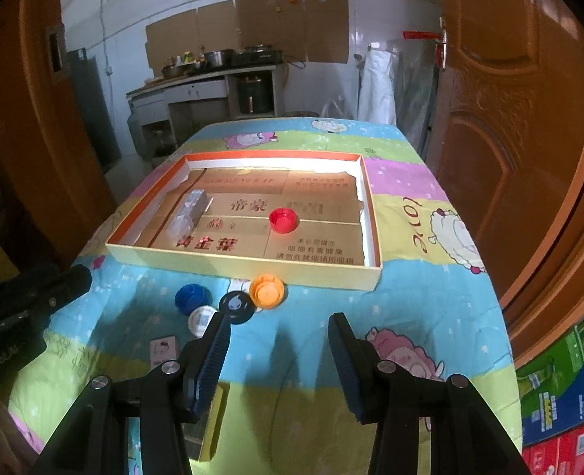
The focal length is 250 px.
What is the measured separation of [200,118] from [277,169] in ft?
6.20

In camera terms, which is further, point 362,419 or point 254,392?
point 254,392

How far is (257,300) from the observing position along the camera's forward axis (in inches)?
8.31

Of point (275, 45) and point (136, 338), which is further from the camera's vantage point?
point (275, 45)

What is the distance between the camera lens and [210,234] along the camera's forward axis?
0.937 ft

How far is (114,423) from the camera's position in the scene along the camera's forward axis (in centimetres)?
4.5

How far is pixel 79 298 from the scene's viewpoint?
215 mm

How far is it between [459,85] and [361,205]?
0.80 metres

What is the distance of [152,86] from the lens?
143.6 cm

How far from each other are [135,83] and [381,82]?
2274 mm

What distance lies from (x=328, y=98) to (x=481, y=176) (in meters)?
1.62

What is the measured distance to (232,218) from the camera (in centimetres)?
30.2

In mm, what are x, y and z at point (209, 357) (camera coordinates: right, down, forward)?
(-30, 43, 80)

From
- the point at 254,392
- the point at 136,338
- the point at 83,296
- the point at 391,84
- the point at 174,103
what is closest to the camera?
the point at 254,392

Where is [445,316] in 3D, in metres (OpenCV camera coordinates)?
(0.145, 0.072, 0.196)

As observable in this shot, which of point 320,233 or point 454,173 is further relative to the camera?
point 454,173

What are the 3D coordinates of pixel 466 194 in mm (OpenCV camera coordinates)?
(574, -150, 679)

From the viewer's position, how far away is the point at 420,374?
0.16 m

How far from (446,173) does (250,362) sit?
3.274 ft

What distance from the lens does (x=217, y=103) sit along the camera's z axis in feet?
5.81

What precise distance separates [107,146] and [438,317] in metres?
3.13

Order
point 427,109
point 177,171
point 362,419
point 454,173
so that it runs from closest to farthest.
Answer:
point 362,419 → point 177,171 → point 454,173 → point 427,109

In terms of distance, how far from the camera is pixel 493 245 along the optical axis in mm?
507
